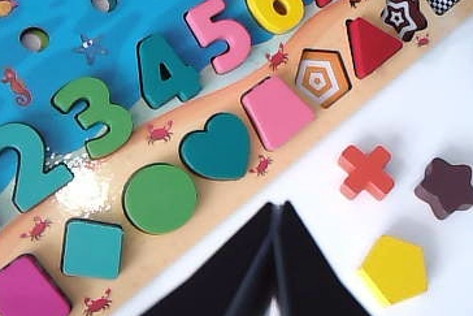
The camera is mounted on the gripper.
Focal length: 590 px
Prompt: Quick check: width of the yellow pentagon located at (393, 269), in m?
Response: 0.034 m

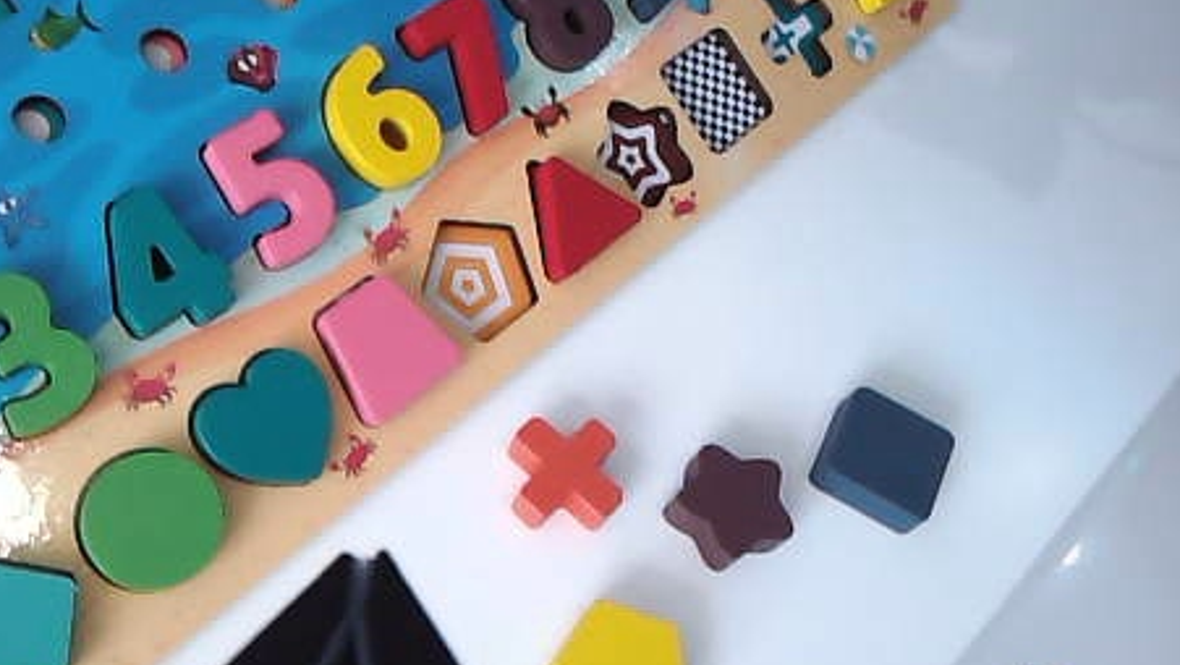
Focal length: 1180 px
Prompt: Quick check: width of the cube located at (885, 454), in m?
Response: 0.034 m

